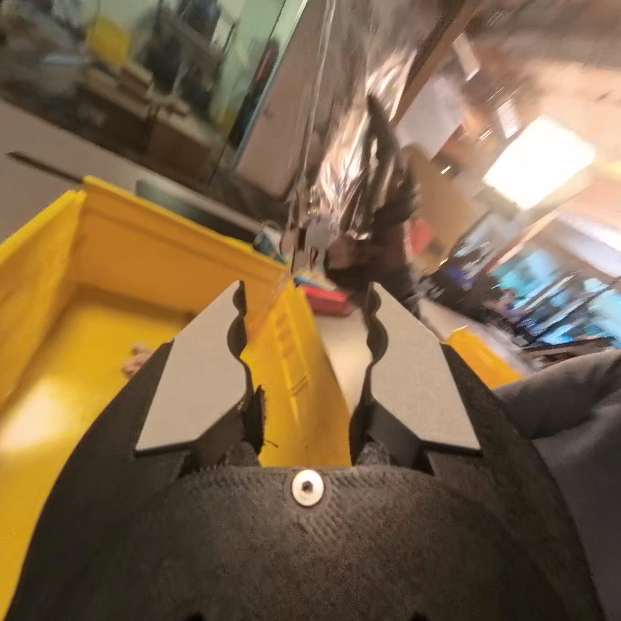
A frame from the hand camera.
> Depth of the spot at <113, 42> from the viewer?
Somewhere near 10.6 ft.
> Depth of the spot at <15, 147> from the viewer?
Somewhere near 1.1 ft.
> Depth of the spot at <122, 5> from the viewer?
Somewhere near 10.3 ft.
> Depth of the spot at <152, 157> from the viewer?
Somewhere near 7.8 ft.
> Depth of the spot at <317, 273> from the viewer?
Somewhere near 1.9 ft.
> Depth of the spot at <527, 333> from the viewer?
Somewhere near 14.5 ft.
> Less than 0.1 ft between the lens and the spot at <426, 386>? Answer yes or no.
no
